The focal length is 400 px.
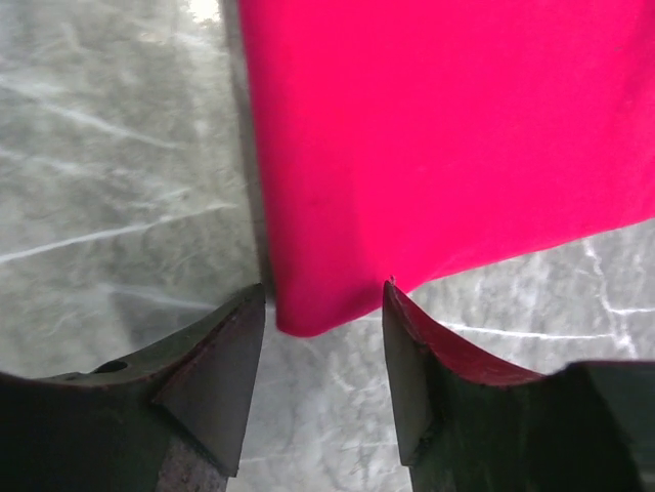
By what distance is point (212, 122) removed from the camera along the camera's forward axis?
0.124 metres

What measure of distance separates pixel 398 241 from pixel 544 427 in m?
0.128

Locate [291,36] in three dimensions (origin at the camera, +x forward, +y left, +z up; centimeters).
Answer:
(12.0, 1.3, 6.2)

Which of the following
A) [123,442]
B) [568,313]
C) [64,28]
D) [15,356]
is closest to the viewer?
[123,442]

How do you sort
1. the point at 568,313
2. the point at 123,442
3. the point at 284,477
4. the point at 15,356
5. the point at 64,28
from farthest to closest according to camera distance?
the point at 568,313
the point at 284,477
the point at 15,356
the point at 64,28
the point at 123,442

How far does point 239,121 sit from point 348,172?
41 mm

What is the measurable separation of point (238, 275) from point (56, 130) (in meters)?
0.070

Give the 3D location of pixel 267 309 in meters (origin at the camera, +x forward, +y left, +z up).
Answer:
(0.155, 0.026, -0.025)

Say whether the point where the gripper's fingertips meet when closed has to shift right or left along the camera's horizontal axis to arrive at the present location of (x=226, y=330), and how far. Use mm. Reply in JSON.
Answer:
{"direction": "left", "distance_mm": 22}

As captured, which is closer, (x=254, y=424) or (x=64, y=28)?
(x=64, y=28)

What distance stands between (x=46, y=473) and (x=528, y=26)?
0.617 feet

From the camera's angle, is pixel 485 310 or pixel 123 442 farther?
pixel 485 310

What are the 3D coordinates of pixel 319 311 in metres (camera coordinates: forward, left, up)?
(0.160, 0.006, -0.027)

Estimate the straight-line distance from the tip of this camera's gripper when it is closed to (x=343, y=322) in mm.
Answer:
27

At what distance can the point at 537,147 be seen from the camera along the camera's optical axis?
179mm

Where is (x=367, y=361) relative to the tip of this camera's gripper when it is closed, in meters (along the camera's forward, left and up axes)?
(0.041, -0.021, -0.037)

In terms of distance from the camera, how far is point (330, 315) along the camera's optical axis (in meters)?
0.164

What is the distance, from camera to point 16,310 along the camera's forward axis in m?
0.118

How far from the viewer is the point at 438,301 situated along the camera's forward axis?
0.198m

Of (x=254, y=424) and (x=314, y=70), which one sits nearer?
(x=314, y=70)

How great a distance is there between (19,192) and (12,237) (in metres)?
0.013

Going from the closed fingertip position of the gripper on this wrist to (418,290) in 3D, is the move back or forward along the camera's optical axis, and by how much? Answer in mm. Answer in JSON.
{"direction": "forward", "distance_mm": 40}

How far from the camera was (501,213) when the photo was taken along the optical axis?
0.185 meters

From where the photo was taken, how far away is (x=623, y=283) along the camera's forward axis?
27.5cm

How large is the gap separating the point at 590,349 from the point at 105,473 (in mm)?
319

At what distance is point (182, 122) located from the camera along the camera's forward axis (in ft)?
0.395

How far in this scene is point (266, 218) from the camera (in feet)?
0.468
